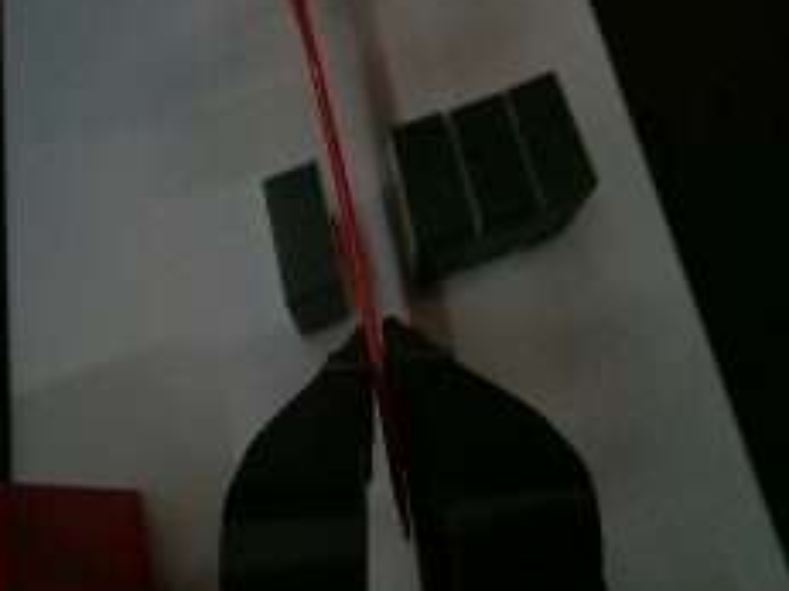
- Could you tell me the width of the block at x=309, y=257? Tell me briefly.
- Somewhere near 1.8 cm.
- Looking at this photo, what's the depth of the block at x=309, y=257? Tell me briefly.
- I'd say 17.7 cm.
